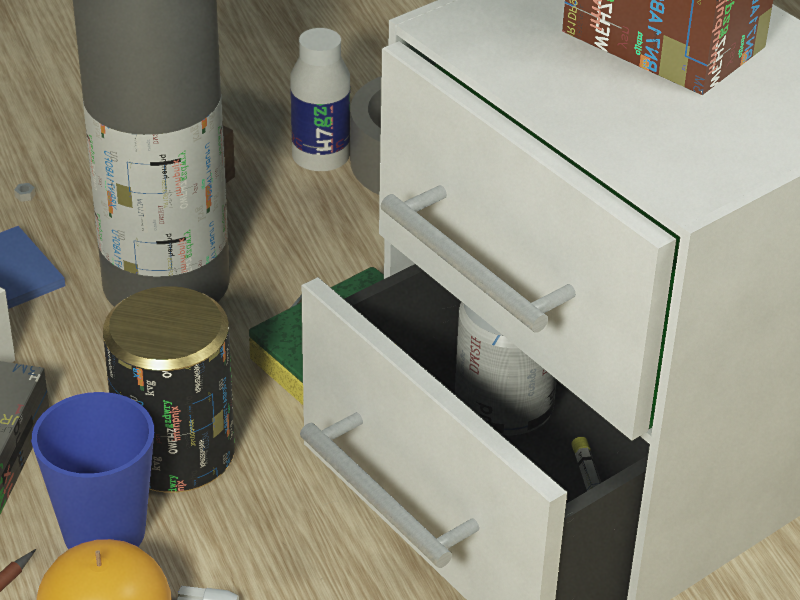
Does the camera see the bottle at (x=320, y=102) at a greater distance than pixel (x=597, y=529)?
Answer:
Yes.
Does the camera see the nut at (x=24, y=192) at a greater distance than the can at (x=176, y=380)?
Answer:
Yes.
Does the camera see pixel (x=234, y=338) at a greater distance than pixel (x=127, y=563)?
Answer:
Yes.
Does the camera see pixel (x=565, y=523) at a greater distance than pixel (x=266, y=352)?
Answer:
No.
